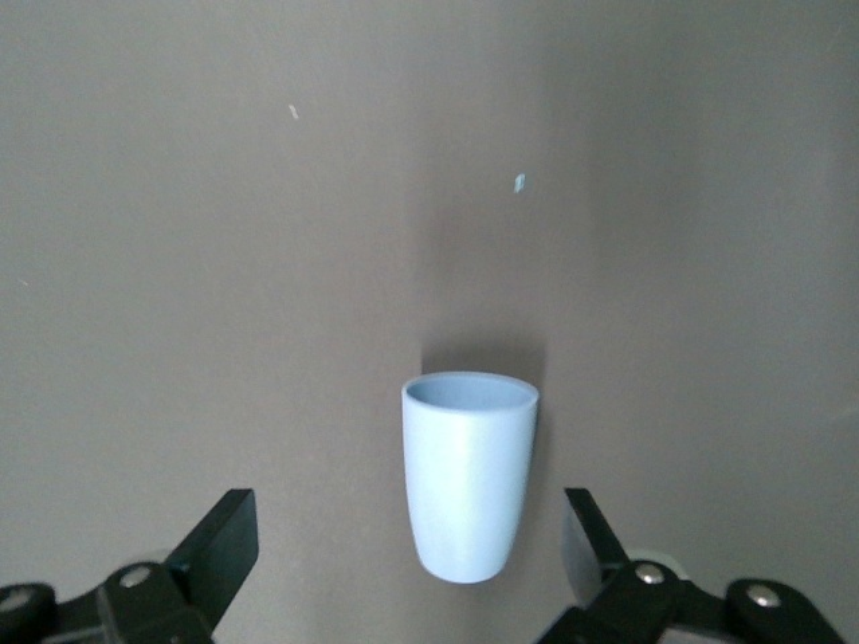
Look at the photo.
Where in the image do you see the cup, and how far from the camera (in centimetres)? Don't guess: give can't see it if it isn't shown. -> (469,475), 26 cm
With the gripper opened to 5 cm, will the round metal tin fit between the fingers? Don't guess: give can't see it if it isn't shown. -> can't see it
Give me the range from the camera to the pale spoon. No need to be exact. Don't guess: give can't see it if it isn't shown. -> can't see it
